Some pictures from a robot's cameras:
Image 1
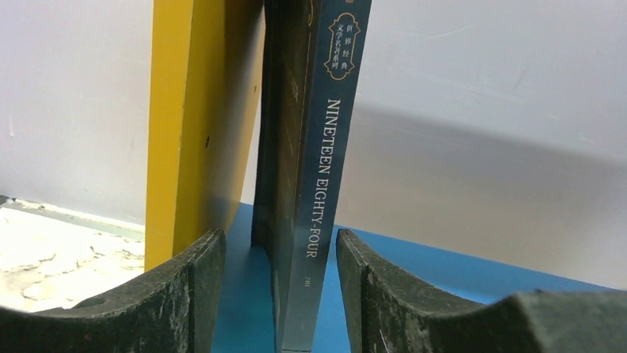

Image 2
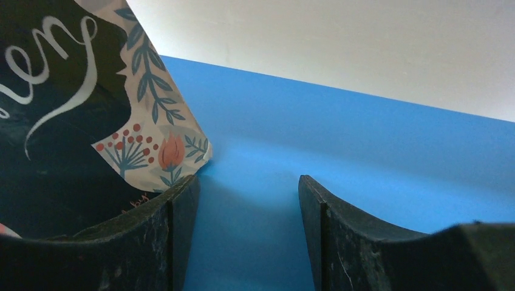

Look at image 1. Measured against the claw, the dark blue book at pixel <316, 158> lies right.
